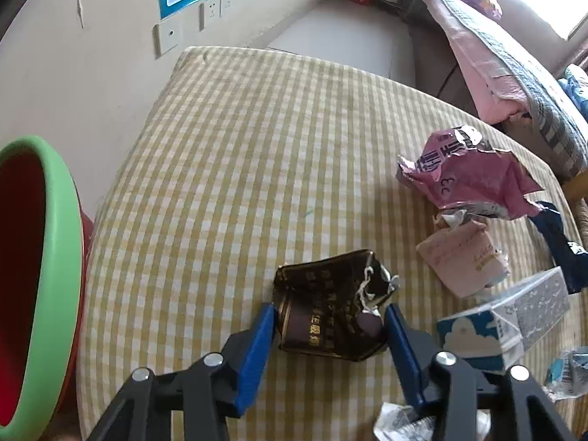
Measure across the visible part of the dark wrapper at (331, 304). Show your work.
Actual span: about 4.6 cm
Edge pixels: (324, 356), (339, 255)
Span in pixels = sqrt((339 - 324)^2 + (356 - 255)^2) = 102 px
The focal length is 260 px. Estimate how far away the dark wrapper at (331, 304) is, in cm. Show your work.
Depth = focal length * actual span / span in pixels = 260 * 4.6 / 102 = 11.7 cm
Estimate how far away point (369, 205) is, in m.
0.17
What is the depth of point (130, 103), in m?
0.36
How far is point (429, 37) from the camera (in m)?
0.97
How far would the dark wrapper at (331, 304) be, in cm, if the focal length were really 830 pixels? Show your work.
Depth = focal length * actual span / span in pixels = 830 * 4.6 / 102 = 37.4 cm
